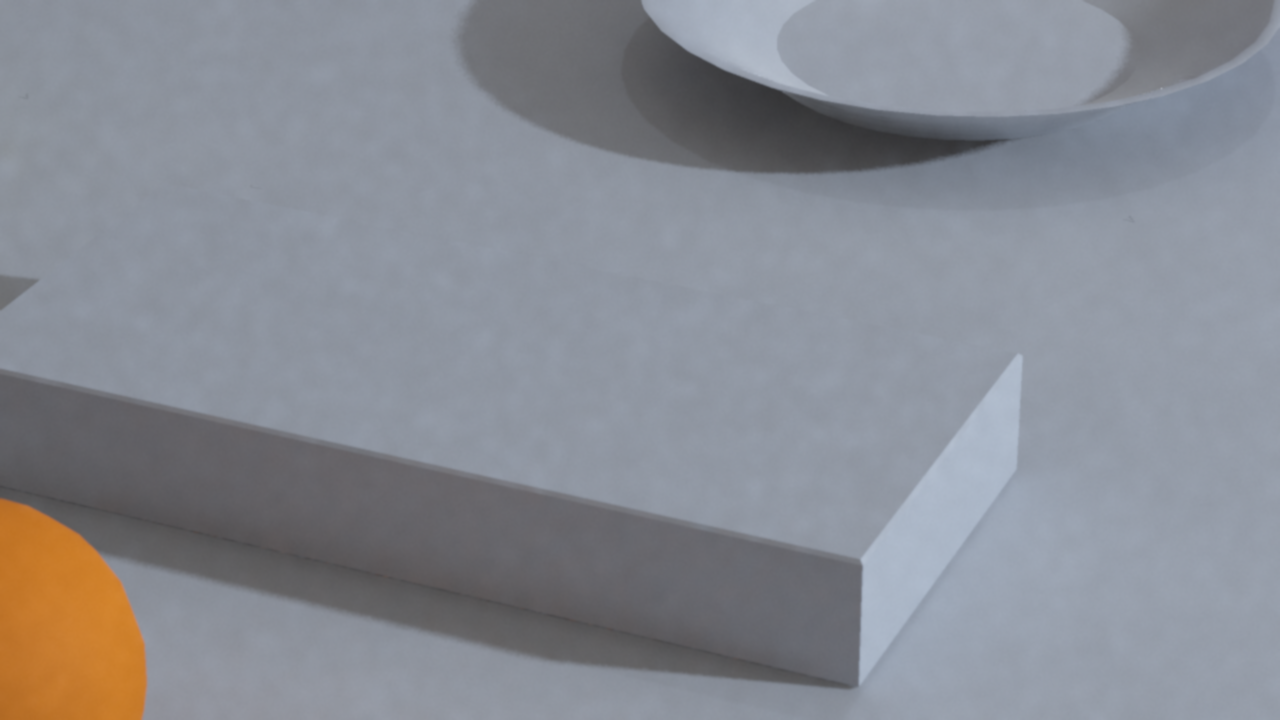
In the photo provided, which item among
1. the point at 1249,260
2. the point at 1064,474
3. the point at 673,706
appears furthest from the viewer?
the point at 1249,260

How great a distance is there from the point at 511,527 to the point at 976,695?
9.9cm

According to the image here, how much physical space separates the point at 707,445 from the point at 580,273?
0.269 feet

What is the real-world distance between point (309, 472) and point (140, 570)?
0.136 ft

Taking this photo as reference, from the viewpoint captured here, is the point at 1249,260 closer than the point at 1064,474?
No

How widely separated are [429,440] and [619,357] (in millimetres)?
53

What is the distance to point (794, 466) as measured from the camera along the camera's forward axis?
0.79 metres

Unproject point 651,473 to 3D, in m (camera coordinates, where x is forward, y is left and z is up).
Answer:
(0.791, -0.002, -0.023)

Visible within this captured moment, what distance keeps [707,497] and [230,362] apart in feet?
0.38

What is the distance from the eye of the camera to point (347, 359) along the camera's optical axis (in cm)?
83.4

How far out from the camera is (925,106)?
1011 millimetres

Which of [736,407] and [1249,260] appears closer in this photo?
[736,407]

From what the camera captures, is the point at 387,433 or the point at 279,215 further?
the point at 279,215

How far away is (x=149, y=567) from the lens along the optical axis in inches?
32.09

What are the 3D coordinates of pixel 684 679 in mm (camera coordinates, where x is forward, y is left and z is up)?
(778, -9, -63)

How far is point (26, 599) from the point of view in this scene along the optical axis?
2.272 ft

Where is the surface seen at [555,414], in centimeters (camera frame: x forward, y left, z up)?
(81.3, 1.7, -1.1)

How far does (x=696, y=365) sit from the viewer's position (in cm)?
83.2

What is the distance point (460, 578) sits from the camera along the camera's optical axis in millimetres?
803

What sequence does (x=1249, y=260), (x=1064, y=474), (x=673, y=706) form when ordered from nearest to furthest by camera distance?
(x=673, y=706) → (x=1064, y=474) → (x=1249, y=260)

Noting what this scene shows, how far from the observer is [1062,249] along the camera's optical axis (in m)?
0.95

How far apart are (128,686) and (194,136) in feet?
1.04

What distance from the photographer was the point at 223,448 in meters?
0.81
